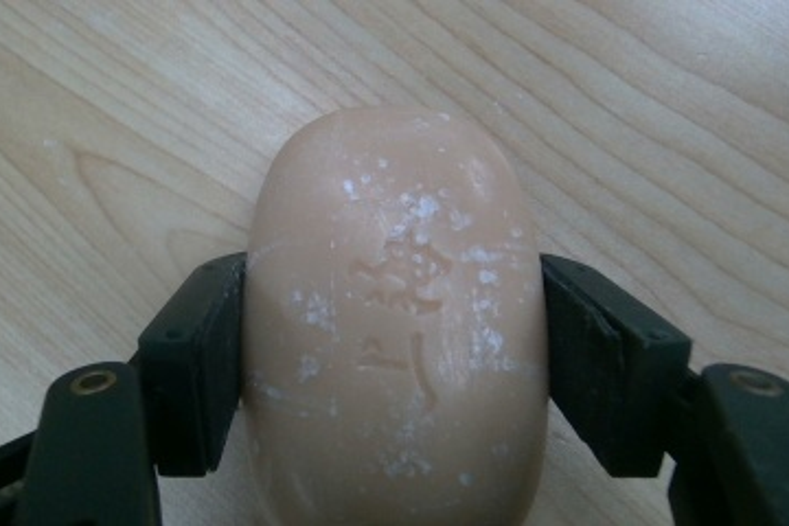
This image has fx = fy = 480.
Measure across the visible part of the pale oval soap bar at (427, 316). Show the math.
True size ≈ 4.8 cm
Endpoints: (246, 316), (544, 316)
Size in pixels = 544 - 246 = 298 px
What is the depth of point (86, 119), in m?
0.117
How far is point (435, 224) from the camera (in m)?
0.072
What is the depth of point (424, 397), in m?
0.067
